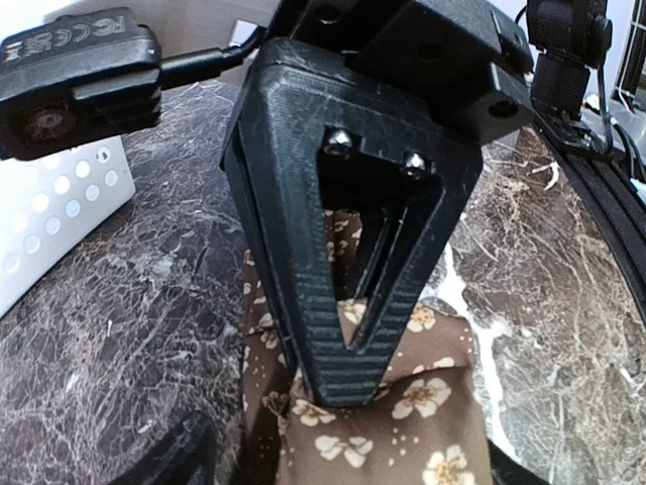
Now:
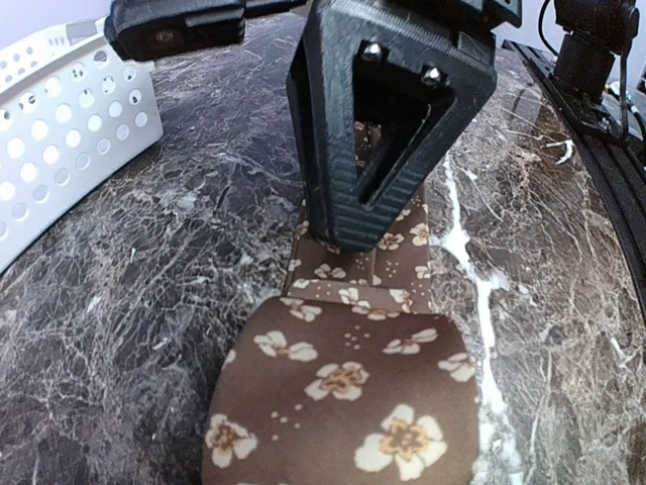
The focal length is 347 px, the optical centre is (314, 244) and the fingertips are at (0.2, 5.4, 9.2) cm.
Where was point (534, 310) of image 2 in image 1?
[540, 353]
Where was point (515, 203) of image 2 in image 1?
[508, 239]
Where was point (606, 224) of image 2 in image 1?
[601, 248]
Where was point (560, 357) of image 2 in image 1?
[571, 398]
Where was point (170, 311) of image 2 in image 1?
[152, 391]
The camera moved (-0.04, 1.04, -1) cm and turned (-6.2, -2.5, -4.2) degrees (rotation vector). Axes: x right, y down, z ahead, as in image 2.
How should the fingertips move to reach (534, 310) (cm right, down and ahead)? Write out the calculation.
Match in image 1: (540, 353)
Lens distortion: too large to triangulate
Depth by eye ≈ 12.5 cm
Right of the camera ≈ 9.4 cm
Down from the camera ≈ 2.8 cm
From the fingertips = (right, down, depth) - fingertips = (9.4, 2.8, 12.5) - (0.2, 5.4, 9.2) = (9.2, -2.6, 3.3) cm
Between the fingers? no
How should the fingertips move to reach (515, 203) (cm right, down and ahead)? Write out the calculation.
Match in image 1: (508, 239)
Lens distortion: too large to triangulate
Depth by eye ≈ 17.0 cm
Right of the camera ≈ 11.2 cm
Down from the camera ≈ -2.2 cm
From the fingertips = (right, down, depth) - fingertips = (11.2, -2.2, 17.0) - (0.2, 5.4, 9.2) = (11.0, -7.6, 7.8) cm
Between the fingers? no
